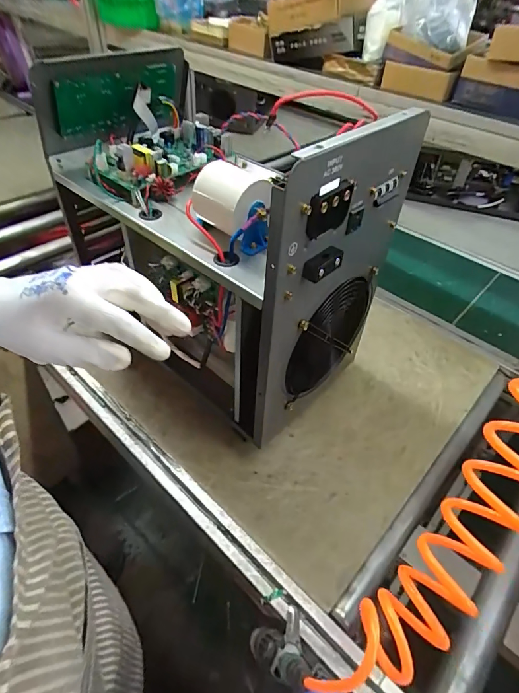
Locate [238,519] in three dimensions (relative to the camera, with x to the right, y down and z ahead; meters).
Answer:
(-0.031, 0.252, 0.585)

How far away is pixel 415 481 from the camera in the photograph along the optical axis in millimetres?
629

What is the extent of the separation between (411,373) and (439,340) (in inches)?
5.50

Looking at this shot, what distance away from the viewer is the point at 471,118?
704mm

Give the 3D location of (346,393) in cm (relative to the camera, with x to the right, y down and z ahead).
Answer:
(16.4, 8.9, 75.7)

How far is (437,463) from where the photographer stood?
657 mm

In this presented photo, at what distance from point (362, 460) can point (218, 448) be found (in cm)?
23.7

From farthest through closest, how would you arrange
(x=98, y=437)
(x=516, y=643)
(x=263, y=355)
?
(x=98, y=437) > (x=516, y=643) > (x=263, y=355)

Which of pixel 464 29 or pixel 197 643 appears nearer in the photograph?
pixel 464 29

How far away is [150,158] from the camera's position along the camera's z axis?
1.863 feet

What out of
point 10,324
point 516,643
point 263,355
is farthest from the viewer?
point 516,643

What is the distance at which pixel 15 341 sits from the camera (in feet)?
0.97

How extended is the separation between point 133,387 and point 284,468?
0.33m

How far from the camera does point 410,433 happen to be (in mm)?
694

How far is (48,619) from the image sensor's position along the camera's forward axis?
296mm

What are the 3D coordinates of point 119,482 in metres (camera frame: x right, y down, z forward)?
(-0.475, 0.461, 1.360)

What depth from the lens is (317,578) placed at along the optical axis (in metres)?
0.53

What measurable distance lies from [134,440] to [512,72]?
90.6 centimetres

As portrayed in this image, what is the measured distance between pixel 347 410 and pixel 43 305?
0.56 m

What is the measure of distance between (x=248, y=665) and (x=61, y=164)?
1.23 m

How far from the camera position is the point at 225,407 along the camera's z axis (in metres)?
0.65

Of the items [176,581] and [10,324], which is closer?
[10,324]
